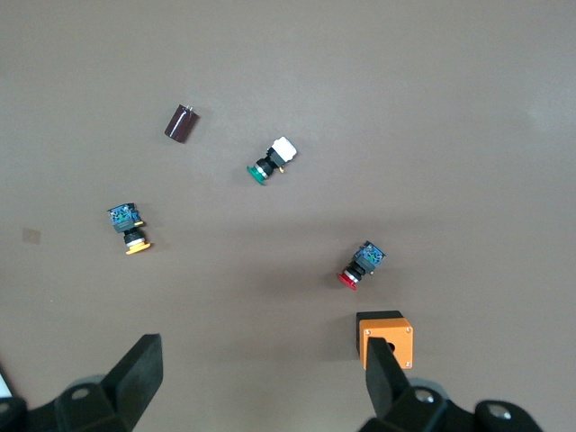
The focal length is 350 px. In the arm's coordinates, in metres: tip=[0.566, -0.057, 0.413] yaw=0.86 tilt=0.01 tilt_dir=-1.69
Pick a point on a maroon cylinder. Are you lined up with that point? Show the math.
Maroon cylinder: pixel (183, 121)
Going straight down, the gripper lands at: (282, 223)
Error right in the picture ≈ -0.148 m
Error up in the picture ≈ 0.161 m
Picture right, in the arm's axes = (cos(yaw), sin(yaw)) = (cos(0.86), sin(0.86)) = (0.652, 0.758)
Picture up, in the arm's axes = (-sin(yaw), cos(yaw)) = (-0.758, 0.652)
Move = error right · picture right + error up · picture up = -0.148 · (0.652, 0.758) + 0.161 · (-0.758, 0.652) = (-0.219, -0.007) m
Target = tip + move = (0.566, -0.057) + (-0.219, -0.007) = (0.347, -0.064) m
Length of the move = √((-0.219)² + (-0.007)²) = 0.219 m
Lined up (within 0.02 m)? 0.219 ≥ 0.02, so no
